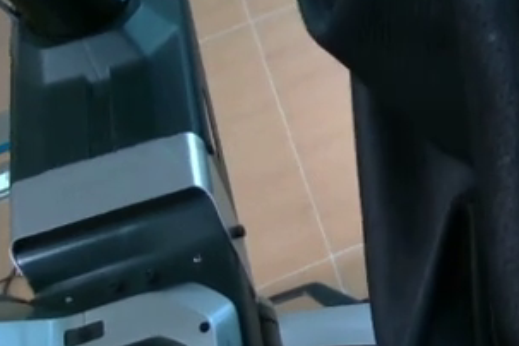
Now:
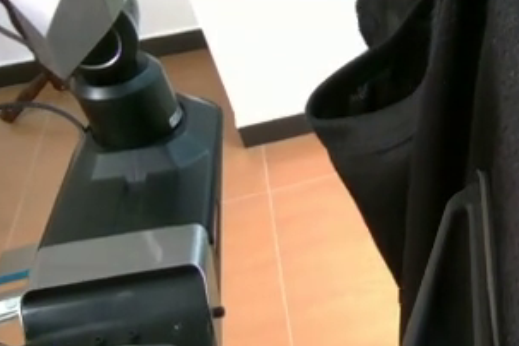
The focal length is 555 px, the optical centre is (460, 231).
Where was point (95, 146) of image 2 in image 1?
[34, 39]
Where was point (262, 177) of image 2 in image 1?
[240, 4]
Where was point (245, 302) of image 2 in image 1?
[250, 152]
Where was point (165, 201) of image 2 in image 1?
[140, 106]
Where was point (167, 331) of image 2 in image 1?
[186, 266]
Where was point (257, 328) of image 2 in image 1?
[270, 177]
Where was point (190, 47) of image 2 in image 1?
out of view
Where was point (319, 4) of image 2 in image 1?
out of view
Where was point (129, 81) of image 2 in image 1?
out of view
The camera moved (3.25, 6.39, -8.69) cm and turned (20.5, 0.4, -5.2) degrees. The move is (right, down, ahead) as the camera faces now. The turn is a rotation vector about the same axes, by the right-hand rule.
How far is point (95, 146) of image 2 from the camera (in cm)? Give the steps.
In image 1: (34, 39)
Lens distortion: too large to triangulate
Depth by eye ≈ 56.2 cm
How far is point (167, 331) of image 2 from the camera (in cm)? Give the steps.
In image 1: (186, 266)
Lens distortion: small
Without the rotation = (186, 266) rotated by (-20.5, -0.4, 5.2) degrees = (146, 451)
Shift in y = 451 − 331 = 120 px
Pixels from centre = 451 − 231 = 220 px
Depth = (focal length × move down − pixels from centre × move ahead) ÷ shift = (555 × 6.39 − 220 × (-8.69)) ÷ 120 = (3546.45 − (-1911.8)) ÷ 120 = 5458.25 ÷ 120 = 45.5 cm
